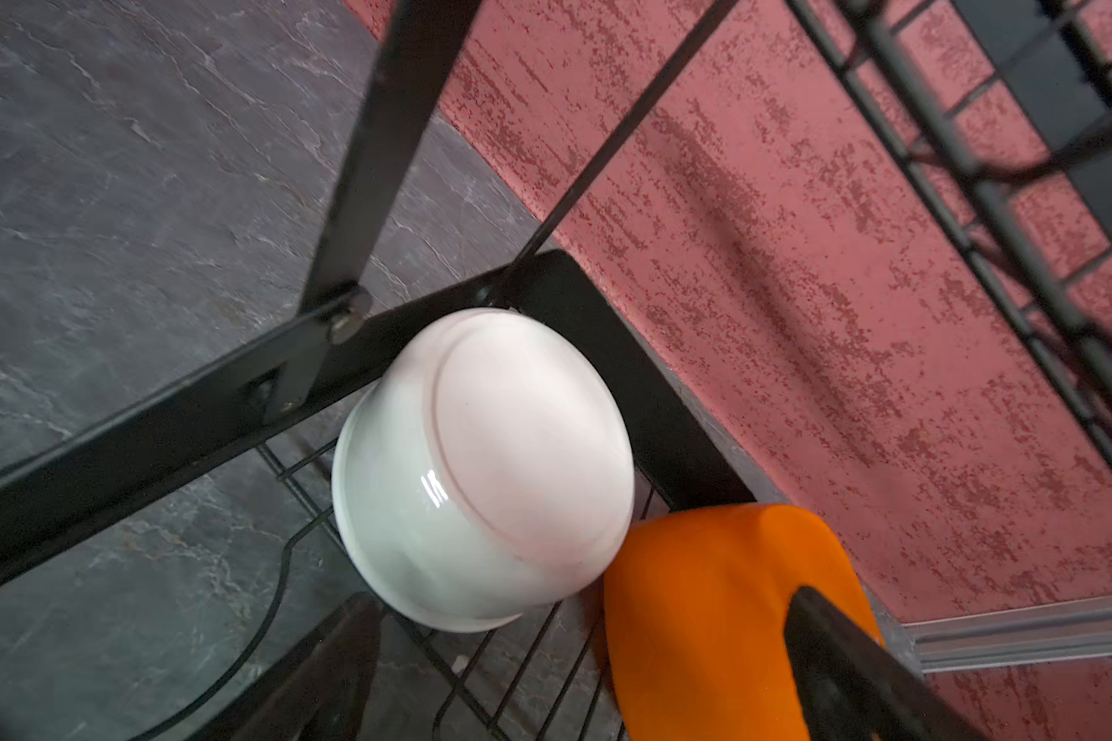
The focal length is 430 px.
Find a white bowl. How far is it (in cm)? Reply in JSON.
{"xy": [484, 471], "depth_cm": 12.9}
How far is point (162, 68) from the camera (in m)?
0.211
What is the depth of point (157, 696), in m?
0.120
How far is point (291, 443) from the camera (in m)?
0.170
